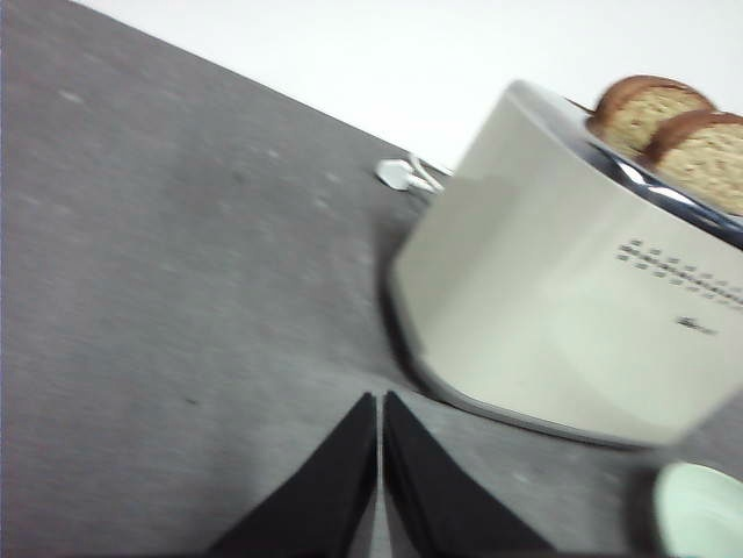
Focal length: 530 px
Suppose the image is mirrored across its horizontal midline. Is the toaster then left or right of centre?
right
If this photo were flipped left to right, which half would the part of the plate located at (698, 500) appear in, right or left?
left
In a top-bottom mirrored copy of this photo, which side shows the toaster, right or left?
right
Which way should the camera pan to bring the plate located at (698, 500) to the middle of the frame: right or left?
right
